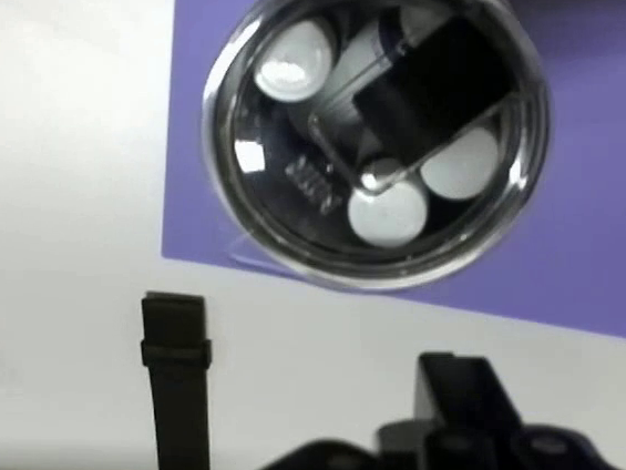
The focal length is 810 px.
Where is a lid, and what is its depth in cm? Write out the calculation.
Pixel: (373, 154)
Edges: (207, 154), (544, 95)
Size in pixels = sqrt((544 - 207)^2 + (154 - 95)^2) = 342 px
True size ≈ 8.2 cm
Depth = focal length * true size / size in pixels = 810 * 8.2 / 342 = 19.4 cm
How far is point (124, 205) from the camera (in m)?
0.327
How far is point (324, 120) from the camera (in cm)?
20.2
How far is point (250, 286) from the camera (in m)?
0.343
